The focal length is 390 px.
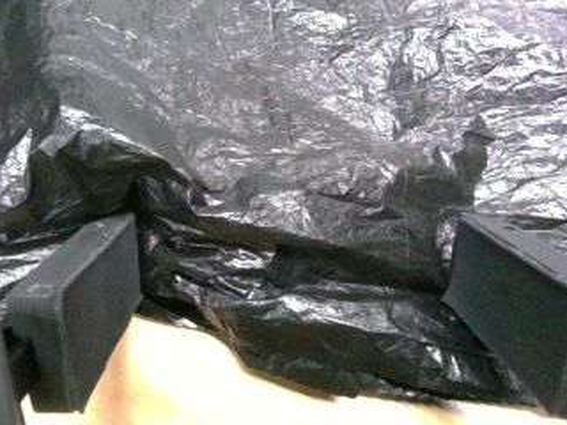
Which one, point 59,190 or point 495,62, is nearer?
point 59,190

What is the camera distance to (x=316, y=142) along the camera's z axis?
0.10m

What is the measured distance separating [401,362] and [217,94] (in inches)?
3.20

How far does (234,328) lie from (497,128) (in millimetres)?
87

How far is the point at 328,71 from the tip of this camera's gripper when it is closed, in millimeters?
51

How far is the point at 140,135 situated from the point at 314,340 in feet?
0.21

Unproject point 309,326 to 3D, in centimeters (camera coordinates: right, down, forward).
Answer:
(0.6, 2.5, 8.6)

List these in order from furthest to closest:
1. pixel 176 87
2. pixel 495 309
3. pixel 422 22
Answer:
pixel 422 22, pixel 176 87, pixel 495 309

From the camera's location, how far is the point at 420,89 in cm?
11.6

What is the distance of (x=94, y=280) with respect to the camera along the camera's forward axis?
0.07 metres

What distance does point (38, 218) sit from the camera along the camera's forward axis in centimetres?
8.7

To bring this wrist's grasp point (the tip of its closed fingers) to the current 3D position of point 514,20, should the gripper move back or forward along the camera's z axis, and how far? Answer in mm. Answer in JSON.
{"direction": "forward", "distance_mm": 24}

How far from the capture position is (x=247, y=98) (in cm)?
10.6

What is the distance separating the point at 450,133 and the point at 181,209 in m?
0.07

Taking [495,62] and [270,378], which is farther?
[495,62]

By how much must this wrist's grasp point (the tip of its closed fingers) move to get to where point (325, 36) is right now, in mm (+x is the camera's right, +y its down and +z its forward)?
(12, -64, 15)

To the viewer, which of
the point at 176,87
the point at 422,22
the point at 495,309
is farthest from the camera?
the point at 422,22

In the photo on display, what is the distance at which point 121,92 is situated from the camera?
9.8cm

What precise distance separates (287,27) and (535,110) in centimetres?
7.9

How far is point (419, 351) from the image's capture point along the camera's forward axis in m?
0.09

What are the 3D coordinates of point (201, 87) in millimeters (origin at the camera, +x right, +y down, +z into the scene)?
(-23, -35, 106)

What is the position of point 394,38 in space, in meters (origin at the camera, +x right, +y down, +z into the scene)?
(0.036, -0.057, 0.129)

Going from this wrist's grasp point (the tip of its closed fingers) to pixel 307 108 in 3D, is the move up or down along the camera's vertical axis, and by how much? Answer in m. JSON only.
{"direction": "up", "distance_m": 0.035}

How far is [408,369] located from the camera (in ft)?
0.29

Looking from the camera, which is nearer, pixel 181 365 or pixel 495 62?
pixel 181 365

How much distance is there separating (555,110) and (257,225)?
9.3 centimetres

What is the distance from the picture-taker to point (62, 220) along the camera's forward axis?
8.9cm
